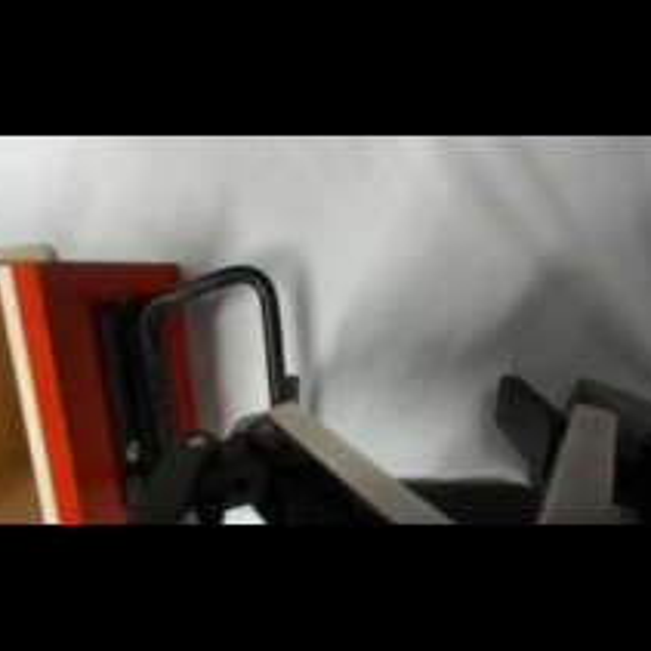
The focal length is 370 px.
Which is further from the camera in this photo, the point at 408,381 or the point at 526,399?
the point at 408,381

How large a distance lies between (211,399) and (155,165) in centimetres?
12.7

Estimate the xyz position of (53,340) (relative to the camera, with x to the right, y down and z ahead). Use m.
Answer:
(-0.090, 0.005, 0.123)

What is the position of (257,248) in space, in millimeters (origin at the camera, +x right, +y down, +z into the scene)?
(-34, -39, 188)

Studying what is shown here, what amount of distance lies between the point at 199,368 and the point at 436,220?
0.14 meters

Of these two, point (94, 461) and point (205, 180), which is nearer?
point (94, 461)

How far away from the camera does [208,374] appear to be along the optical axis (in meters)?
0.20

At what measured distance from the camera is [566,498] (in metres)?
0.07

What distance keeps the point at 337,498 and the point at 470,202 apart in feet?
0.45

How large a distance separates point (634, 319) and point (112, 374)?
213 millimetres

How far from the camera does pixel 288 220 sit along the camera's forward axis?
0.600 feet

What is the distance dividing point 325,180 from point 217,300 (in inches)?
3.21

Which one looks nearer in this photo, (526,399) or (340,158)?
(526,399)

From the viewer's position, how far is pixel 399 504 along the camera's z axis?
71mm

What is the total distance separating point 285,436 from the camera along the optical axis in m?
0.10

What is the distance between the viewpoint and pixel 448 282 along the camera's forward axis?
16.9 centimetres

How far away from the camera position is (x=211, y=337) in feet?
0.66

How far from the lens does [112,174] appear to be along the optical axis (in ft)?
0.66

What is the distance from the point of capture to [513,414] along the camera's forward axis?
0.13 metres

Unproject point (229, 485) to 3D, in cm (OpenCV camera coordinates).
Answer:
(-2.6, 4.3, 9.9)

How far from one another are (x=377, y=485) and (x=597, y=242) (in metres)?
0.14

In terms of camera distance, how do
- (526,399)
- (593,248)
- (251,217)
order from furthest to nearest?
(251,217) > (593,248) > (526,399)

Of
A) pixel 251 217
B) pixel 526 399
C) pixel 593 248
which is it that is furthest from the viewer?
pixel 251 217
